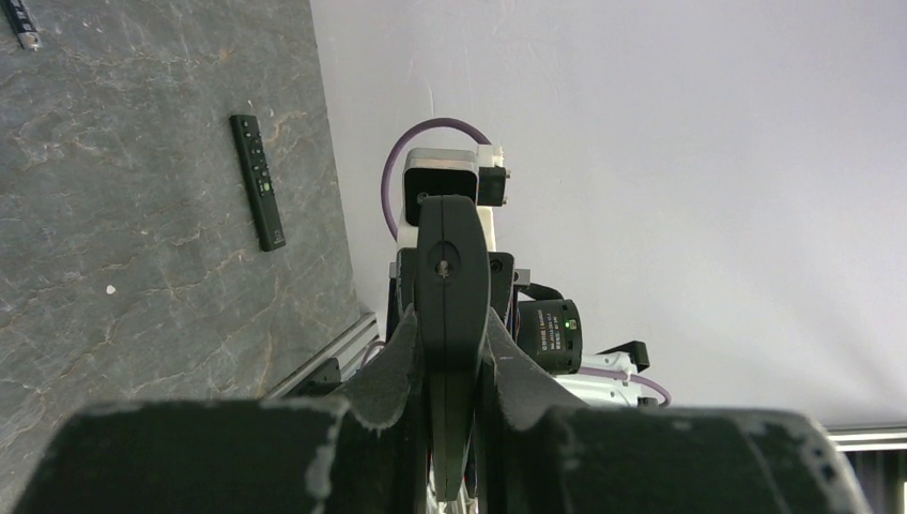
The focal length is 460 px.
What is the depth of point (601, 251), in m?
0.795
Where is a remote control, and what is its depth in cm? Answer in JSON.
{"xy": [244, 123], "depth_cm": 49.6}
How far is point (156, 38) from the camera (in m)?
0.398
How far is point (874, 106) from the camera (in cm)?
70.6
